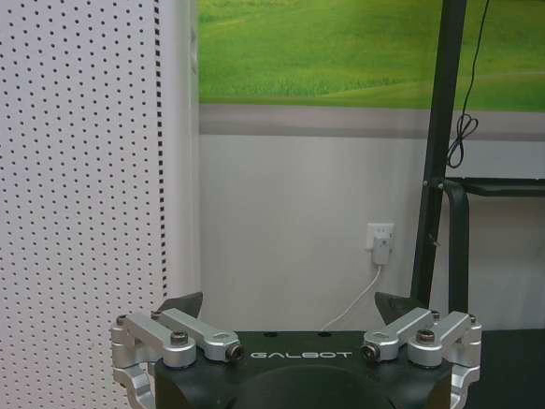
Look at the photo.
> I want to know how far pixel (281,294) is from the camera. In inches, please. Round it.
Its depth is about 45 inches.
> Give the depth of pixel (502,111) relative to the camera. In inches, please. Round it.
42 inches or so.
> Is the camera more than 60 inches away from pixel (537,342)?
no
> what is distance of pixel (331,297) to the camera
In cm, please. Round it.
Looks like 115 centimeters.
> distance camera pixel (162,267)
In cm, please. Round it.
About 56 centimeters from the camera.
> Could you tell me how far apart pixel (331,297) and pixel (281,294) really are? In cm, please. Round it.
I get 16 centimeters.
